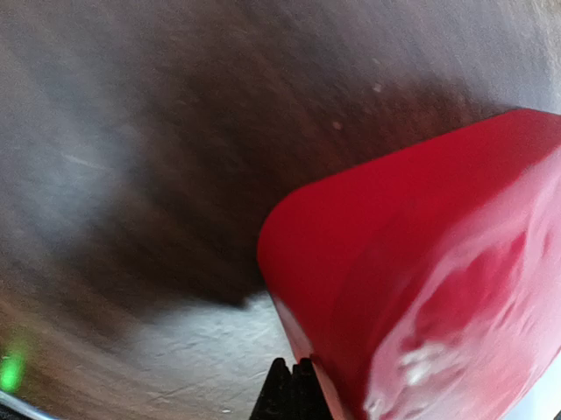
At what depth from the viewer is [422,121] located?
0.332 ft

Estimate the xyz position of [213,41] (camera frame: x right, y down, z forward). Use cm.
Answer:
(-2.0, -4.7, 6.6)

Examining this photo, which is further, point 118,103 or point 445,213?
point 445,213

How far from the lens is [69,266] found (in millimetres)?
73

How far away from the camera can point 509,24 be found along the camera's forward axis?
0.328 feet

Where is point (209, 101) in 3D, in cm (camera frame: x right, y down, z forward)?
(-2.1, -3.1, 7.3)

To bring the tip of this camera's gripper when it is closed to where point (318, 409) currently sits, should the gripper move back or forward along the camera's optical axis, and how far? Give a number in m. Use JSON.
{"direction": "back", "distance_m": 0.031}

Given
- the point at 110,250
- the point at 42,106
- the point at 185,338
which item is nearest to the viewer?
the point at 42,106

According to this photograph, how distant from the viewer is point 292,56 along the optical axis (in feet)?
0.247

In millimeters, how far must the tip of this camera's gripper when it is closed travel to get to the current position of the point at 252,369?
33

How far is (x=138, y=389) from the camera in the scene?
3.93 inches

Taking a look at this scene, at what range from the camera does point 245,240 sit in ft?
0.304

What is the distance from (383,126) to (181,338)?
0.344 ft

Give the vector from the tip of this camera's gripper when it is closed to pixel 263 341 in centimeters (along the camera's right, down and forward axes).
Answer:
(-1.1, -0.3, 2.0)

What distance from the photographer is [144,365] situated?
96mm

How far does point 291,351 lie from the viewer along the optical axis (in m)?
0.122

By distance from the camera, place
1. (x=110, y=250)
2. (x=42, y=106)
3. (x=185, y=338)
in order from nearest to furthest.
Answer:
1. (x=42, y=106)
2. (x=110, y=250)
3. (x=185, y=338)

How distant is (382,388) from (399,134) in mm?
87

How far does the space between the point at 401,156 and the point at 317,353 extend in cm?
7.4

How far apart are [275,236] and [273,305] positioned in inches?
1.26

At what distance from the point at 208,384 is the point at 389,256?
9.4 centimetres

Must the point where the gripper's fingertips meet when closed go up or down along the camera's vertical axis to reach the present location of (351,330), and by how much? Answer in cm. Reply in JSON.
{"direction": "up", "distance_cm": 2.2}

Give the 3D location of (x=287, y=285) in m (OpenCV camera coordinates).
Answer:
(0.000, 0.021, 0.089)

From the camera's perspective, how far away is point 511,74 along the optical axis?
0.113 metres

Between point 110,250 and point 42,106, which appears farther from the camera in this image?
point 110,250

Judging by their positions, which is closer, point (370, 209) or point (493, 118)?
point (370, 209)
